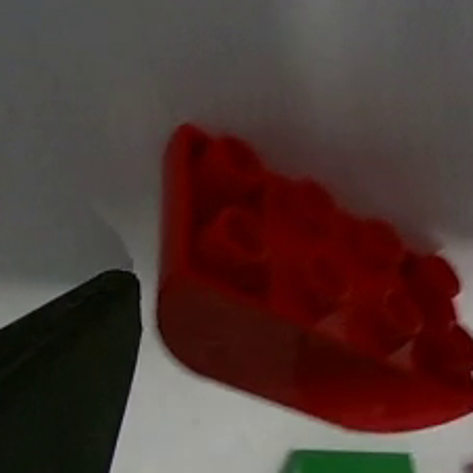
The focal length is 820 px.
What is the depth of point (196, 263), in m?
0.115
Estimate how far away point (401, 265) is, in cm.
14.7
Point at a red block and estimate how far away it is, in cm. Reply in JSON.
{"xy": [299, 301], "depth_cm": 12.3}
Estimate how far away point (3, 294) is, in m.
0.151
